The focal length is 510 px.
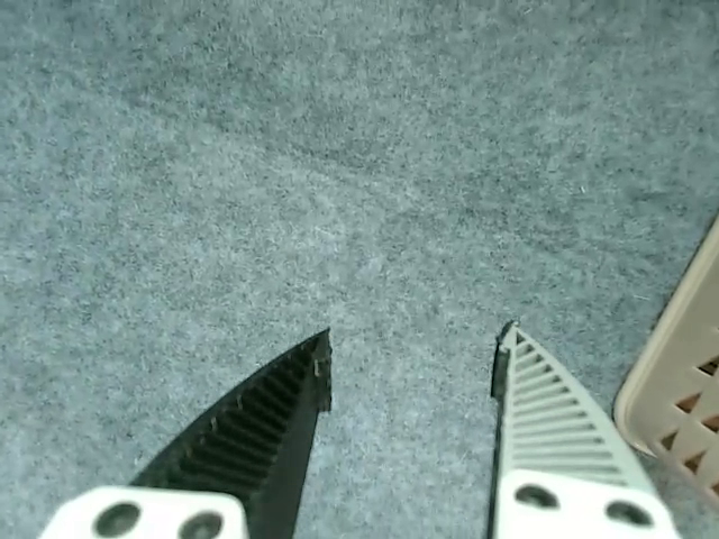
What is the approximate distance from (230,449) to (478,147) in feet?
0.500

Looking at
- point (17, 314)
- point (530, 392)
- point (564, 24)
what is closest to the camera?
point (530, 392)

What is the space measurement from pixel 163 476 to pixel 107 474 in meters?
0.174

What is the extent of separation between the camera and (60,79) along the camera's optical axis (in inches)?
8.04

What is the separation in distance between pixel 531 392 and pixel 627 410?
0.436 ft

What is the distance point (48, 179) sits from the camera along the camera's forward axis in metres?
0.210

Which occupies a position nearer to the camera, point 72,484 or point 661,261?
point 661,261

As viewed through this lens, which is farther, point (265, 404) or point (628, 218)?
point (628, 218)

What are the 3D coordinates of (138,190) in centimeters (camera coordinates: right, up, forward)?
(-9.0, 3.2, 20.9)

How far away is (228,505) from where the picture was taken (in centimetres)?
7.4

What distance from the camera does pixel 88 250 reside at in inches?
8.40

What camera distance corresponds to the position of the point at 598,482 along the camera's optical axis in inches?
3.09

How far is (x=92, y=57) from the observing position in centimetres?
20.2

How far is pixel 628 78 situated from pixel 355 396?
166 millimetres

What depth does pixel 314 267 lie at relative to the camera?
21.0 centimetres

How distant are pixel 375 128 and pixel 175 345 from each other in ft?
0.405

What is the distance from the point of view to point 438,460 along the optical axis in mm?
215

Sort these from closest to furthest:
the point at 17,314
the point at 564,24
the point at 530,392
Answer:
the point at 530,392
the point at 564,24
the point at 17,314

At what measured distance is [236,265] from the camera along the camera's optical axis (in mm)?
211

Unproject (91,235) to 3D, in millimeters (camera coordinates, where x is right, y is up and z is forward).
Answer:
(-111, 14, 212)

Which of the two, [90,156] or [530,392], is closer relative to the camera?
[530,392]

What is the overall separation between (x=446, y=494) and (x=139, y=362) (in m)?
0.143

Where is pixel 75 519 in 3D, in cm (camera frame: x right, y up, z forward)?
(-3.9, -3.5, 7.1)
